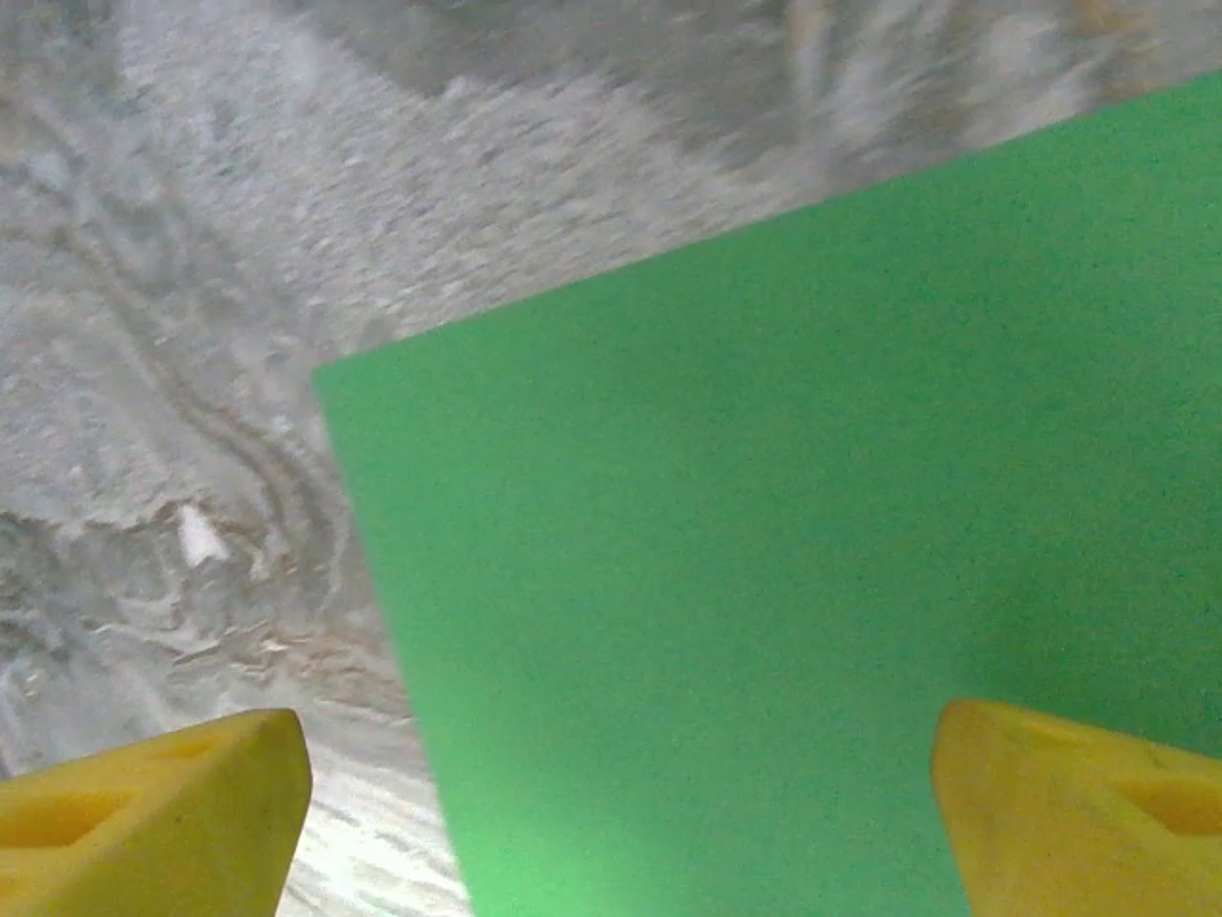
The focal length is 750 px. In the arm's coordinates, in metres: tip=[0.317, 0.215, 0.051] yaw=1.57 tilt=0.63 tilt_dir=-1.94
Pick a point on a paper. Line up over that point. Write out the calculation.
Paper: pixel (764, 537)
Going straight down, the gripper lands at: (738, 636)
Gap right in the picture ≈ 0.004 m
Gap up in the picture ≈ 0.017 m
Picture right, in the arm's axes = (cos(yaw), sin(yaw)) = (cos(1.57), sin(1.57)) = (0.001, 1.000)
Picture up, in the arm's axes = (-sin(yaw), cos(yaw)) = (-1.000, 0.001)
Move = gap right × picture right + gap up × picture up = 0.004 × (0.001, 1.000) + 0.017 × (-1.000, 0.001) = (-0.017, 0.004) m
New position = tip + move = (0.317, 0.215) + (-0.017, 0.004) = (0.300, 0.219) m
Length of the move = √((-0.017)² + 0.004²) = 0.017 m
Lined up to begin with (within 0.02 m)? 0.017 < 0.02, so yes
